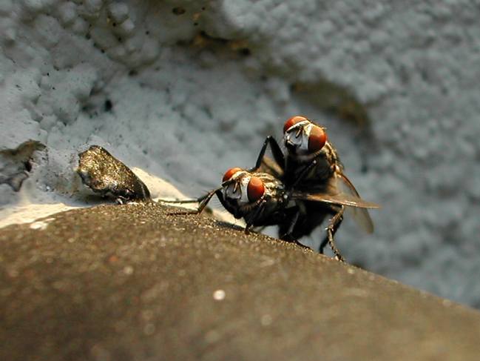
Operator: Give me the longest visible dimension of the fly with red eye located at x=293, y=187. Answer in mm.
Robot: 13mm
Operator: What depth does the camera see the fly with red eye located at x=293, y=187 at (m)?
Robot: 0.071m
